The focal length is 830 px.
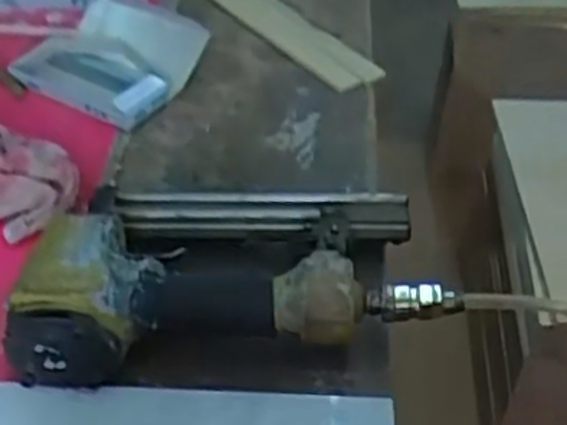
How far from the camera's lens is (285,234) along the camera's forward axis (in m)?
0.546

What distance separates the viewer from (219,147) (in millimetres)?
650

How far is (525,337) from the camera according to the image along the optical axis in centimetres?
63.0

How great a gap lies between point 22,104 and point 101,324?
0.319 metres

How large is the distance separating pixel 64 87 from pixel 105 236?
9.44 inches

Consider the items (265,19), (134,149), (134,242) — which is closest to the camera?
(134,242)

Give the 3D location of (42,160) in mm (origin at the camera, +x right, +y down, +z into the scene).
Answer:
(-171, -36, 606)

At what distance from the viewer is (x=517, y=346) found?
0.639 m

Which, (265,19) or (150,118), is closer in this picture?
(150,118)

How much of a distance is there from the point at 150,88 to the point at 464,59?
0.375 metres

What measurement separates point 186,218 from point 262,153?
0.123 metres

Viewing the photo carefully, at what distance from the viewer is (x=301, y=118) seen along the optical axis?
676 mm

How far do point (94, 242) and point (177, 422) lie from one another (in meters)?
0.116

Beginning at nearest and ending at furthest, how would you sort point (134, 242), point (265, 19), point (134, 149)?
point (134, 242), point (134, 149), point (265, 19)

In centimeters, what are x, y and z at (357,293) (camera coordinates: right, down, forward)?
(4.2, 4.6, 46.7)

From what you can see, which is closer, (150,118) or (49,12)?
(150,118)

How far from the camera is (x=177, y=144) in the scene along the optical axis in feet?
2.188

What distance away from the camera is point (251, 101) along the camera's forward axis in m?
0.693

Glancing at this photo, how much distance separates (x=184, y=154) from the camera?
2.150 ft

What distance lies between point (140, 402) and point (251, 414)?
2.49 inches

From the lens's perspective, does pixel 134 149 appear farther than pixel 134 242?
Yes

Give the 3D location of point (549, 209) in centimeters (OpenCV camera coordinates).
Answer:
(21.5, -0.2, 67.1)

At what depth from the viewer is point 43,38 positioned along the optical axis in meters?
0.777
